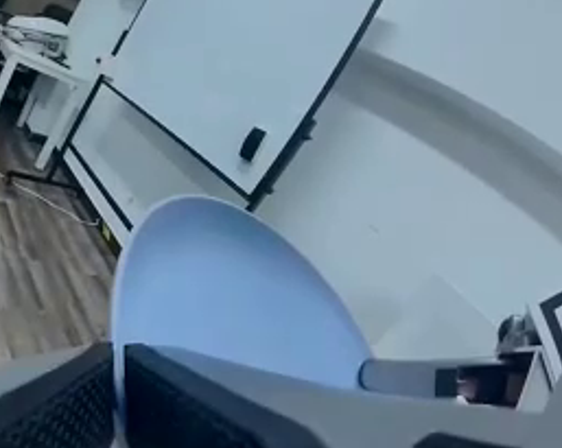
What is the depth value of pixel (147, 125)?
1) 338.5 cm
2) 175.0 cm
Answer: 2
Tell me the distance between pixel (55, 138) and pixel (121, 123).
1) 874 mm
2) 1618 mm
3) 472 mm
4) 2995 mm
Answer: 3
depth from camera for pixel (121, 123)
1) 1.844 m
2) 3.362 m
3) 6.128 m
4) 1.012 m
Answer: 1
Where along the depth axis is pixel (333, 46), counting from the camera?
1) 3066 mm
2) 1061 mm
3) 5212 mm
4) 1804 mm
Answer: 2
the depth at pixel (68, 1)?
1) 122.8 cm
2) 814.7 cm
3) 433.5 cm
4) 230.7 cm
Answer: 4
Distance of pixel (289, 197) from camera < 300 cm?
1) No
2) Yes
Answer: 2
